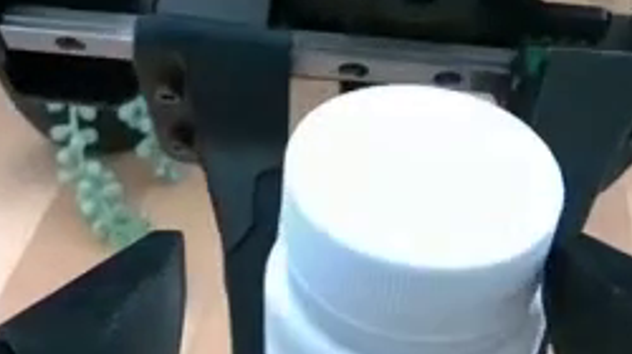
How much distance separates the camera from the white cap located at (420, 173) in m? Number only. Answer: 0.104
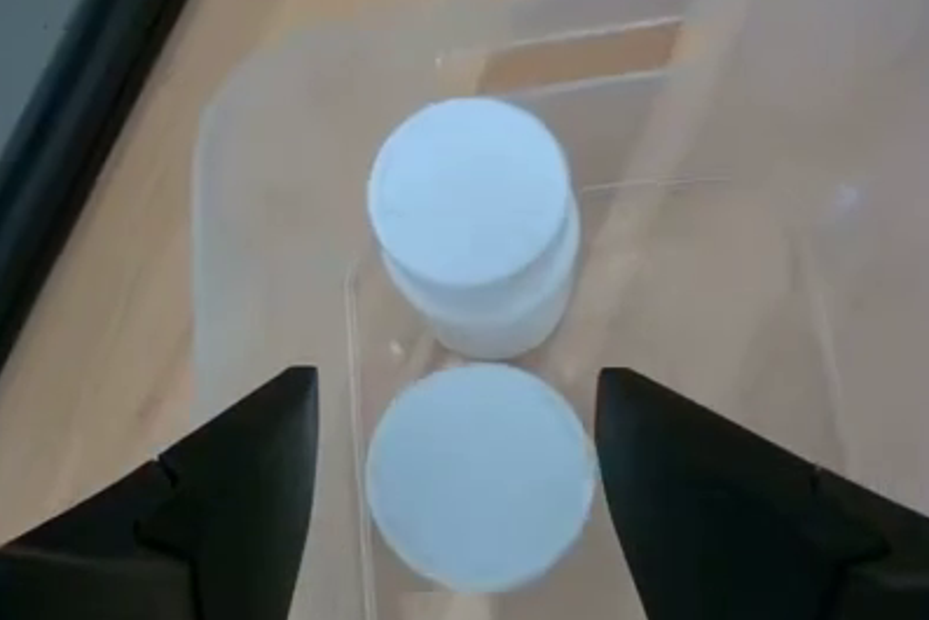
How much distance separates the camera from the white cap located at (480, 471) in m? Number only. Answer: 0.129
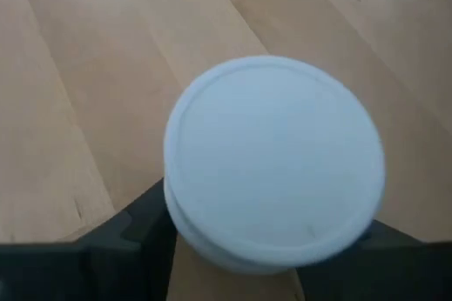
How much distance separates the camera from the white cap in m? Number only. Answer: 0.059
